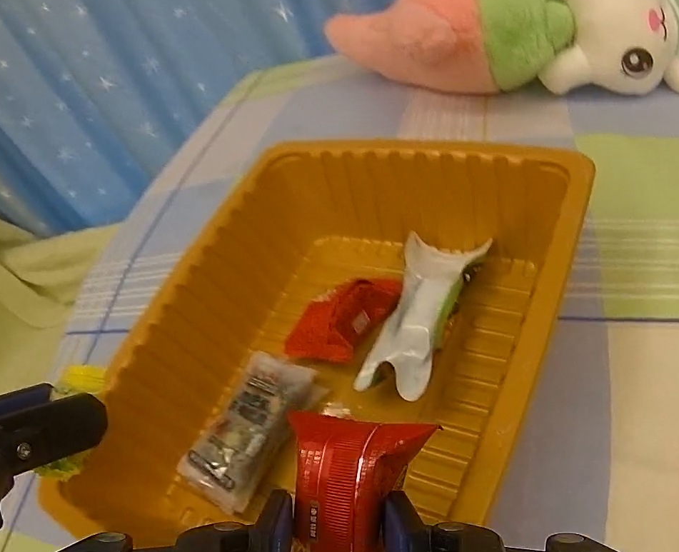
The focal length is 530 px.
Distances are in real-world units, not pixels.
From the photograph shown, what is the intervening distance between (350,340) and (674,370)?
0.568 ft

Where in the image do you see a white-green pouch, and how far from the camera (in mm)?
(414,325), 266 mm

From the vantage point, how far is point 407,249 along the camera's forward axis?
0.303m

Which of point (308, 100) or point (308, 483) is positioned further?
point (308, 100)

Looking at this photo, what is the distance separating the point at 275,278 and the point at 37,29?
2.587 ft

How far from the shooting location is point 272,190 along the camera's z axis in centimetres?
35.2

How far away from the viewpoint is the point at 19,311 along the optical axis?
109.1 centimetres

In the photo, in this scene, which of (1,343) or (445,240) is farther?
(1,343)

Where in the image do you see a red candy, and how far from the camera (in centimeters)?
(343,328), 28.6 centimeters

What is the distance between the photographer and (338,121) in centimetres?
50.6

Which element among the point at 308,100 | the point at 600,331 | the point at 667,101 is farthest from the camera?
the point at 308,100

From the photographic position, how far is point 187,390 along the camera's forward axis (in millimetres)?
297

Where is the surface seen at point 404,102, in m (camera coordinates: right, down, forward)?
(0.061, -0.167, 0.489)

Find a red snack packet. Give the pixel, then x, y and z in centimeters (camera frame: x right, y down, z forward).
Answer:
[350,489], at (0.3, 5.4, 12.9)

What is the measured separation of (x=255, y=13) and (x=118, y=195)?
56.4 cm

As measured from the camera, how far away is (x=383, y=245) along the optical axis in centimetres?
35.2

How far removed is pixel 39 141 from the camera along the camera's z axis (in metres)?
0.962

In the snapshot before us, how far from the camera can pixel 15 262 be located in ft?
3.517

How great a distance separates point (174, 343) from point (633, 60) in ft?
1.302

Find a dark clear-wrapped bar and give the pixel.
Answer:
(250, 435)

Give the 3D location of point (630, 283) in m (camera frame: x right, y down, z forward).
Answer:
(0.163, -0.002, 0.271)
